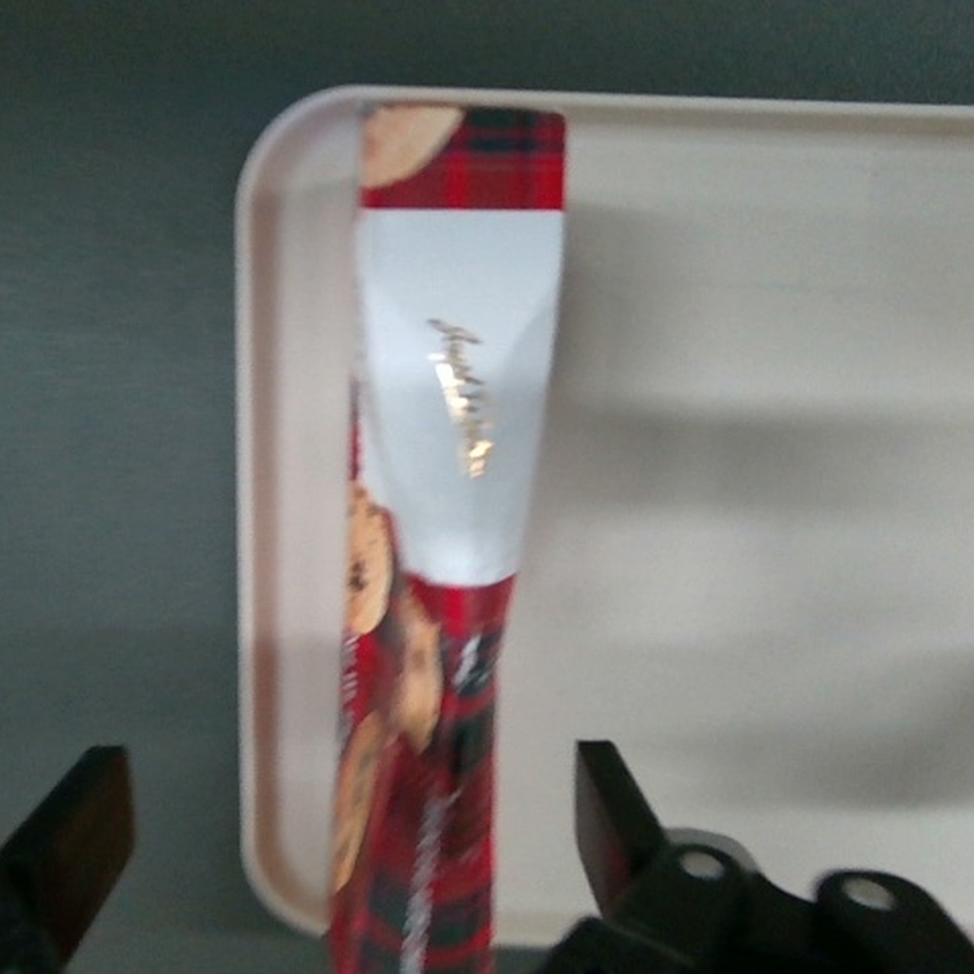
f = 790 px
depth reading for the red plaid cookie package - 15.0 centimeters.
